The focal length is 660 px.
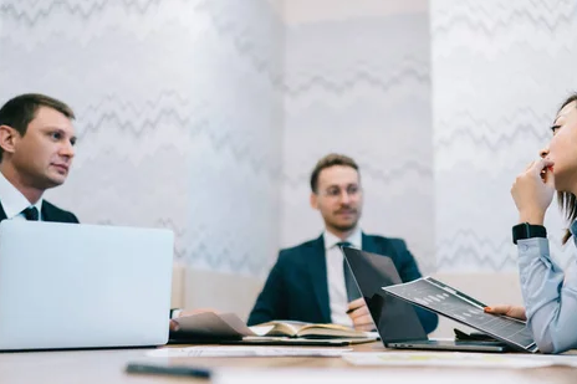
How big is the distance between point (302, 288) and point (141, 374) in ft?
6.58

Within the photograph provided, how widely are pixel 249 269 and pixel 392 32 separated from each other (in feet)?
4.86

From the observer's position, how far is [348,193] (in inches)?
110

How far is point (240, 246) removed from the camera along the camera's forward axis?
124 inches

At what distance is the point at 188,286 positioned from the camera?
2627mm

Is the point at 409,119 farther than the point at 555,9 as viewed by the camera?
Yes

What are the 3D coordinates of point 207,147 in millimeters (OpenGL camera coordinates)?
(-351, 193, -2869)

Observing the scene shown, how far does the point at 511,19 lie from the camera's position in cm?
294

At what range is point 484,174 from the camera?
9.45ft

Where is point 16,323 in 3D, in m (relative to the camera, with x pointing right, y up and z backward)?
(-0.42, -0.21, -1.04)

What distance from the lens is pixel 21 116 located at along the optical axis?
7.21 ft

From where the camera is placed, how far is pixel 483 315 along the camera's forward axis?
1.22 meters

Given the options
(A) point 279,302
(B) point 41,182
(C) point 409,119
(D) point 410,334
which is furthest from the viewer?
(C) point 409,119

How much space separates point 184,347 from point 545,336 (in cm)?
63

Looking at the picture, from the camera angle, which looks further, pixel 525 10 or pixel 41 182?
pixel 525 10

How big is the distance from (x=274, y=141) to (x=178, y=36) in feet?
3.00

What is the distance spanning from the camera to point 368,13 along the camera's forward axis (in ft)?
11.8

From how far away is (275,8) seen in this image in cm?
365

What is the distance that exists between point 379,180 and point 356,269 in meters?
2.23

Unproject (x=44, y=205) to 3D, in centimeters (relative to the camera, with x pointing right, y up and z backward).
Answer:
(-78, -4, -213)

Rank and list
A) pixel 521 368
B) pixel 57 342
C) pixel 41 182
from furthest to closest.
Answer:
1. pixel 41 182
2. pixel 57 342
3. pixel 521 368

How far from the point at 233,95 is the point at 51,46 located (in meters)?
0.83

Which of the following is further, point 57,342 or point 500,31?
point 500,31
